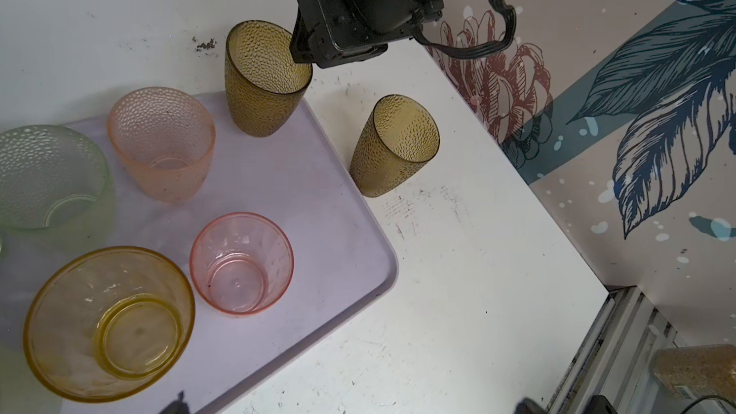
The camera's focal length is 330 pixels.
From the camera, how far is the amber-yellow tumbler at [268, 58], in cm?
31.8 cm
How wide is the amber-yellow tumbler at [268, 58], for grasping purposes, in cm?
7.5 cm
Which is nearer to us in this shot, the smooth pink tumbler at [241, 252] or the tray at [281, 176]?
the smooth pink tumbler
